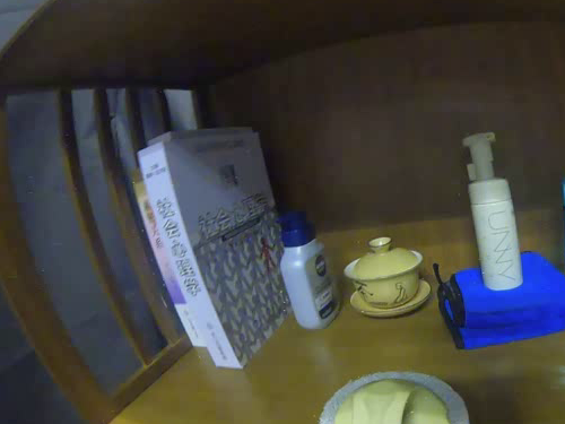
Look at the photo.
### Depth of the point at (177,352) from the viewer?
around 37.9 centimetres

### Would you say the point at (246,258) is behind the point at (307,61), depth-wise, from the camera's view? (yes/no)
no

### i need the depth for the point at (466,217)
around 40.5 centimetres

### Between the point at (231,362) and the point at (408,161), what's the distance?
around 32.2 centimetres

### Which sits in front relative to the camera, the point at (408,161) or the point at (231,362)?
the point at (231,362)

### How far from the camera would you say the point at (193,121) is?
around 49.0 centimetres

